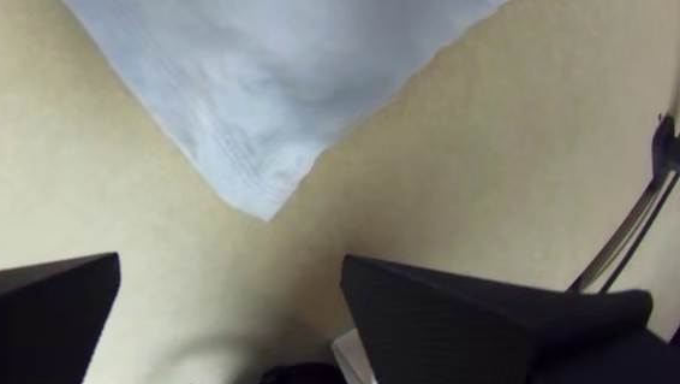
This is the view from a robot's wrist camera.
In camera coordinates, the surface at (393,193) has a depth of 19 centimetres.
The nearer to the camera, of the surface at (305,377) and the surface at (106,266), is the surface at (106,266).
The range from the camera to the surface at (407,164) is 19 centimetres.
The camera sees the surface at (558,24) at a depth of 21 centimetres.
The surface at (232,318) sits 18 centimetres from the camera.
